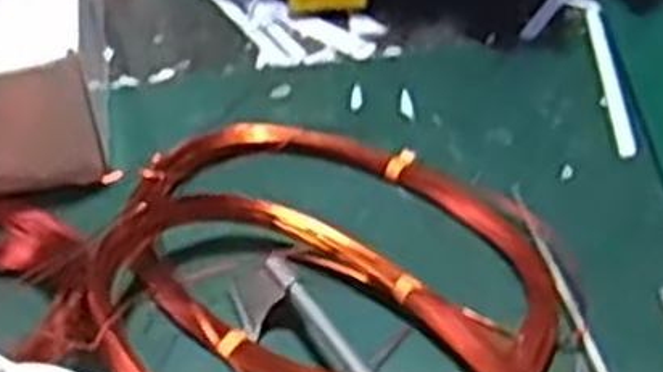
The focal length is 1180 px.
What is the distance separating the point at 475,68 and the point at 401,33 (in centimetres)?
5.1

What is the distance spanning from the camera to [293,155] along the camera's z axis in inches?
23.01

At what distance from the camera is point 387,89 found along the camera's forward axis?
63.0 cm

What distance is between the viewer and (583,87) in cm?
62.2

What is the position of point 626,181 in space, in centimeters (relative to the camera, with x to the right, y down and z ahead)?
(14.2, -0.2, 57.3)

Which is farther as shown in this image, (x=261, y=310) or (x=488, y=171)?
(x=488, y=171)

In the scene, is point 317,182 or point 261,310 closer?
point 261,310

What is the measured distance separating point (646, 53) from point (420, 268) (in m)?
0.190

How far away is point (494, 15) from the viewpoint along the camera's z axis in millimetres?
674

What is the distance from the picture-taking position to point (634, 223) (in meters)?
0.554

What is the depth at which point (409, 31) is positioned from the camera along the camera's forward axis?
0.668 m

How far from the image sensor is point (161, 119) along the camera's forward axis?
619mm

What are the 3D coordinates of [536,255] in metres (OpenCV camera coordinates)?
(0.095, 0.032, 0.546)

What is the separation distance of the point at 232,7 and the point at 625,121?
0.238 meters

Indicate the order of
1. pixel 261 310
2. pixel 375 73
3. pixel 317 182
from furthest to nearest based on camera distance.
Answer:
1. pixel 375 73
2. pixel 317 182
3. pixel 261 310

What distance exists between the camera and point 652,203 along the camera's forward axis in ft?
1.835

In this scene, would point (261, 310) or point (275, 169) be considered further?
point (275, 169)

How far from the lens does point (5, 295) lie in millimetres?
551

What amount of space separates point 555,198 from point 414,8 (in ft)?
0.545

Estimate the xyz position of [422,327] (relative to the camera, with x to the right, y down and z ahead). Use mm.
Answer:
(40, 62, 513)

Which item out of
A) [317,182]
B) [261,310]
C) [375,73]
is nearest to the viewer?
[261,310]

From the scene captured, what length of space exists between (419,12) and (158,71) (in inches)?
6.01
